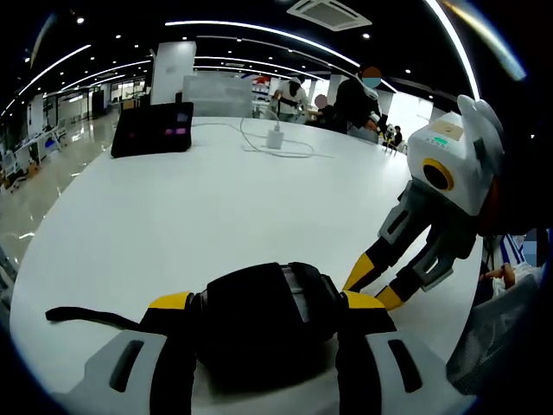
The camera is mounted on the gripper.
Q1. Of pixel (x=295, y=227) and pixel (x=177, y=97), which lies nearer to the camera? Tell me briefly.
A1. Between pixel (x=295, y=227) and pixel (x=177, y=97), the one more in the foreground is pixel (x=295, y=227).

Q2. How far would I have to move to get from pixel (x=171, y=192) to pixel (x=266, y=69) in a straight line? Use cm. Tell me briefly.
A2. The distance of pixel (x=171, y=192) from pixel (x=266, y=69) is about 701.8 centimetres.

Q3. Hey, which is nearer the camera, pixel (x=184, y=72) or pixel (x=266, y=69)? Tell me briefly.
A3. Between pixel (x=184, y=72) and pixel (x=266, y=69), the one closer to the camera is pixel (x=184, y=72).

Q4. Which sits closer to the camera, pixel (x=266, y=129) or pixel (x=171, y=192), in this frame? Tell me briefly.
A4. Between pixel (x=171, y=192) and pixel (x=266, y=129), the nearer to the camera turns out to be pixel (x=171, y=192).

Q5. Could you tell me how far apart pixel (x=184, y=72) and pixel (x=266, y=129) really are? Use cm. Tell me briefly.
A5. The distance separating pixel (x=184, y=72) and pixel (x=266, y=129) is roughly 450.7 centimetres.

